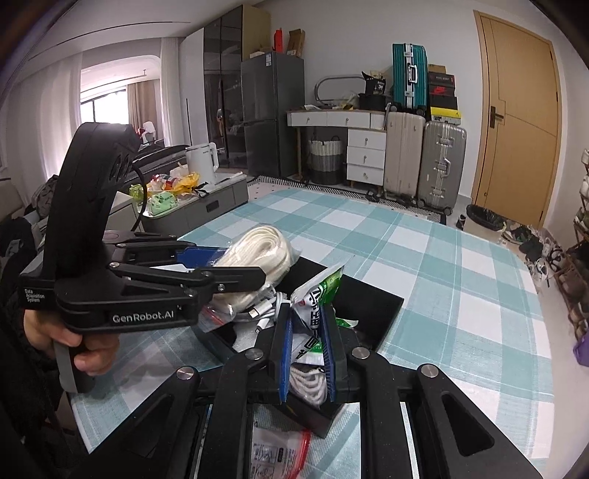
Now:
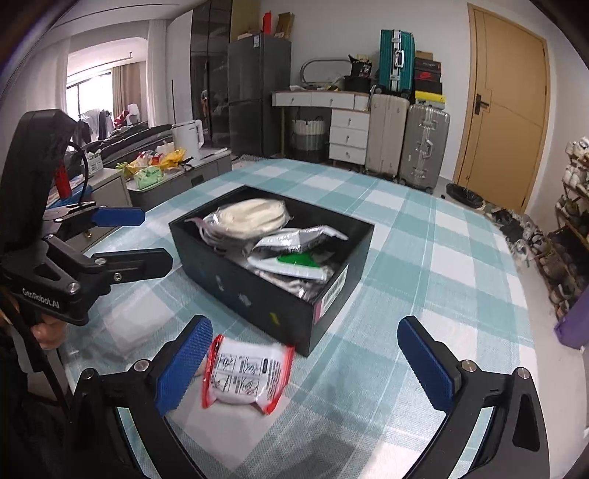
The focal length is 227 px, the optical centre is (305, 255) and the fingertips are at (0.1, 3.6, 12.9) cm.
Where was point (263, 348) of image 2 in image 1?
[279, 436]
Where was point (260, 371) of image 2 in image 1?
[275, 459]
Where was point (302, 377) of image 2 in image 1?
[318, 457]
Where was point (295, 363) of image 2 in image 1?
[311, 444]
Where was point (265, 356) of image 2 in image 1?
[280, 445]
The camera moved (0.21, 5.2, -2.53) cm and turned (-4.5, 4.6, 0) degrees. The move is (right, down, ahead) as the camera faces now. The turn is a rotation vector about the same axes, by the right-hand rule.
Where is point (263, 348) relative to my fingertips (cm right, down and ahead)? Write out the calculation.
Same point in image 1: (279, 436)
Lens distortion: too large to triangulate
Estimated depth ≈ 15.7 cm
Right of the camera ≈ -3.1 cm
Down from the camera ≈ 7.0 cm
Offset = (right, down, depth) - fingertips = (-3.1, 7.0, 15.7) - (0.1, 3.6, 12.9) = (-3.2, 3.4, 2.8) cm
Between the fingers? no
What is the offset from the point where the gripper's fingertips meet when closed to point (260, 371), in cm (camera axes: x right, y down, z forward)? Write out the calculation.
Same point in image 1: (275, 459)
Lens distortion: too large to triangulate
Estimated depth ≈ 14.3 cm
Right of the camera ≈ -3.2 cm
Down from the camera ≈ 8.2 cm
Offset = (right, down, depth) - fingertips = (-3.2, 8.2, 14.3) - (0.1, 3.6, 12.9) = (-3.3, 4.6, 1.4) cm
Between the fingers? no
